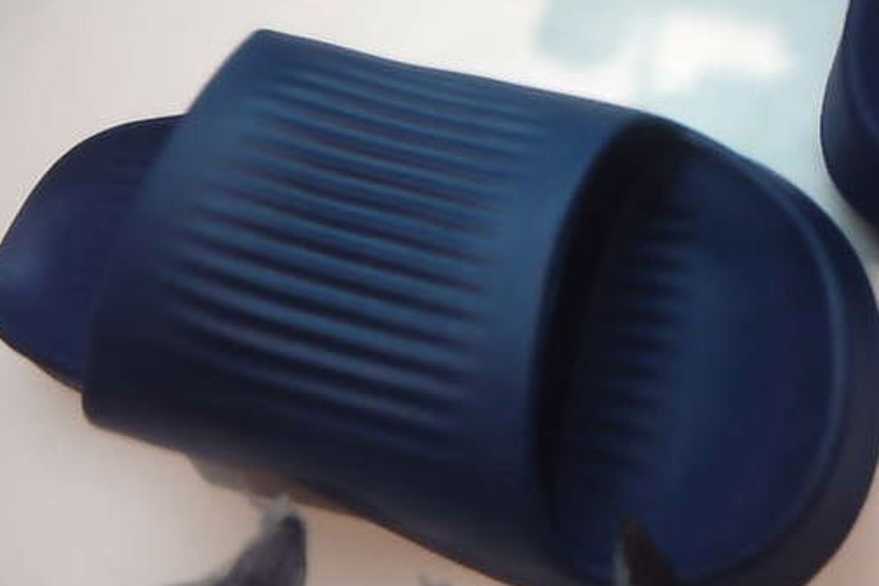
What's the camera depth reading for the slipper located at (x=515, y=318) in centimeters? ~14.2 cm.
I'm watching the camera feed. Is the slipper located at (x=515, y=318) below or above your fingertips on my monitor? Above.
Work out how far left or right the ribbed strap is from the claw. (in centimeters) 3.1 cm to the left.
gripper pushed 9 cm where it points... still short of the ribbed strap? No.
